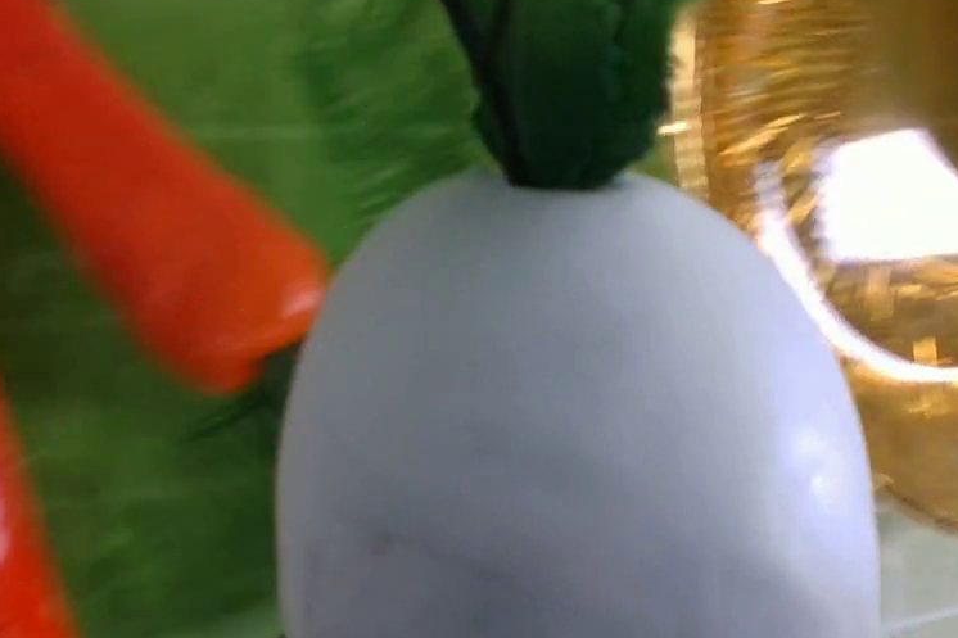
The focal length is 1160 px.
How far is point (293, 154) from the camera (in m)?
0.277
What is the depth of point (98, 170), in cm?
23.4
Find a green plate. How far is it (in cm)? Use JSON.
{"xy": [296, 55], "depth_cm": 27.5}
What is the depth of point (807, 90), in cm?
32.6
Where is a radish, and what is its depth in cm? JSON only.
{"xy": [581, 569], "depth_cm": 7.9}
